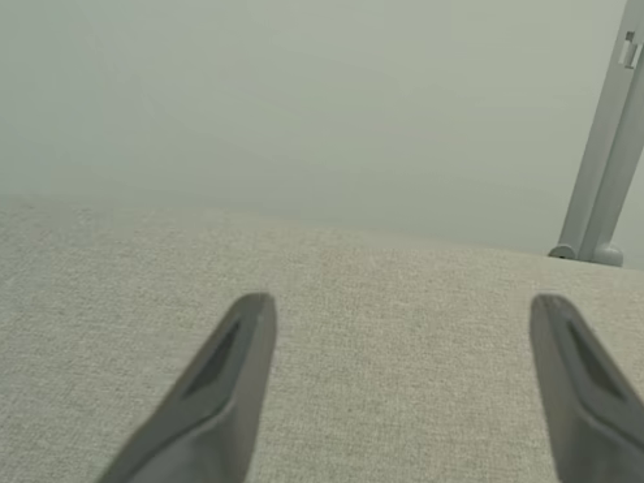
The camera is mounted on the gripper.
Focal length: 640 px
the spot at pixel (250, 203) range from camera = 0.810 metres
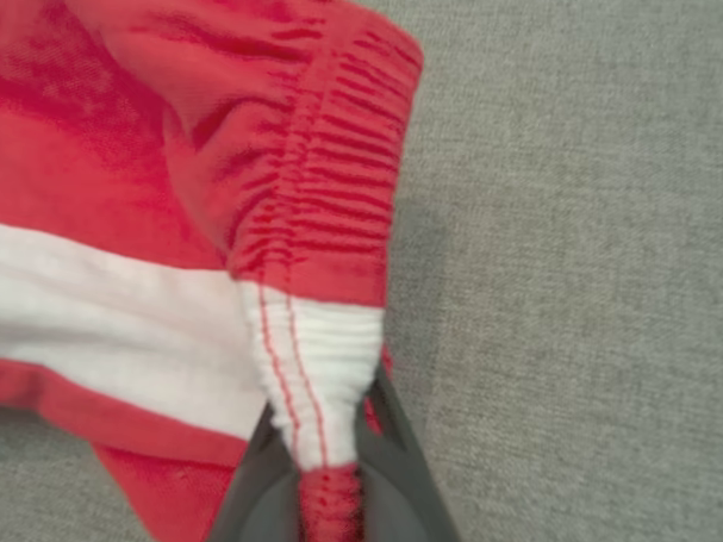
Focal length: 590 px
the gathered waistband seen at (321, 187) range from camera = 0.087 metres
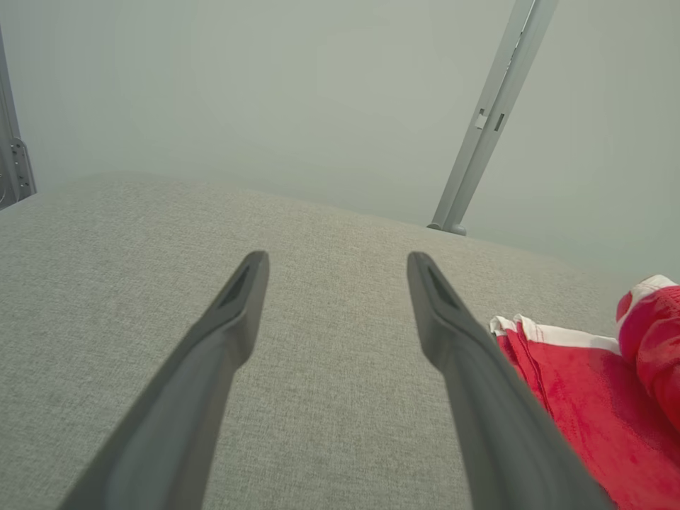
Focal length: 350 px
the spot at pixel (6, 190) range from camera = 0.765 metres
